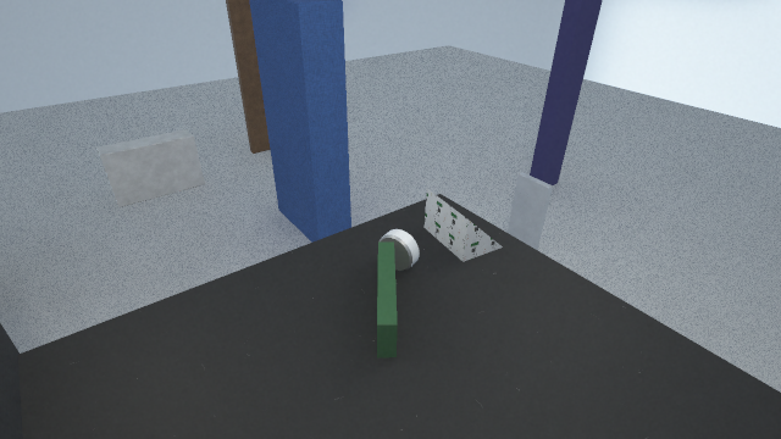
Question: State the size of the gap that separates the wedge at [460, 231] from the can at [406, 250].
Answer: 3.9 inches

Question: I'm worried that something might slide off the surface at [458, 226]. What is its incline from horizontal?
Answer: 90°

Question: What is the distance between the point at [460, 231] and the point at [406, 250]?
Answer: 5.3 inches

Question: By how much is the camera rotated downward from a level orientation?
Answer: 32°

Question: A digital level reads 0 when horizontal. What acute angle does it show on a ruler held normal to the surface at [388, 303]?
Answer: 90°

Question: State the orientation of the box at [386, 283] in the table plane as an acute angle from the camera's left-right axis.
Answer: 89°

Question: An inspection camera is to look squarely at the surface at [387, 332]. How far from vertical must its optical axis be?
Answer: 90°

